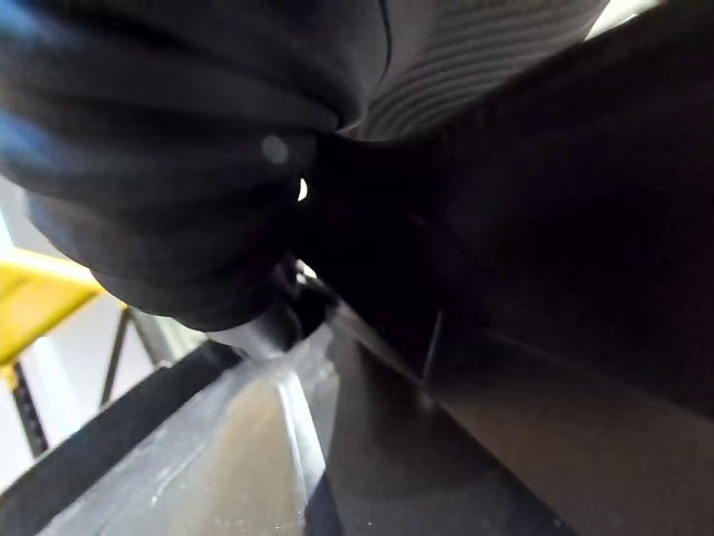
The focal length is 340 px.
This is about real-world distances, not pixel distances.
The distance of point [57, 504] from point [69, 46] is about 0.102 m.
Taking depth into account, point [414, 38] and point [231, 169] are 0.050 m apart.
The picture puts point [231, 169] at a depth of 0.047 m.
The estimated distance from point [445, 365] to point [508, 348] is 0.013 m.
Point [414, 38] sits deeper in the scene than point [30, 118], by 0.029 m.
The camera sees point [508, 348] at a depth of 0.071 m.
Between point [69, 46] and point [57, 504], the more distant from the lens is point [57, 504].
